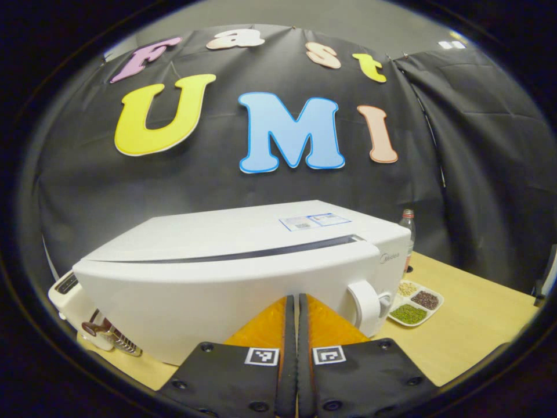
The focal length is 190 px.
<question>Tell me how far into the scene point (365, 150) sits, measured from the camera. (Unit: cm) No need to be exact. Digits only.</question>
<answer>63</answer>
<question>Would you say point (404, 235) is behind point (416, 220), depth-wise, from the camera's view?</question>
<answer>no</answer>
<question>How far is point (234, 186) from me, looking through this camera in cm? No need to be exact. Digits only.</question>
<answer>51</answer>
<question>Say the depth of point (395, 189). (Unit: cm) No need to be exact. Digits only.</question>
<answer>67</answer>
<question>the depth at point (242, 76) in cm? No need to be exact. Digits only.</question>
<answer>48</answer>
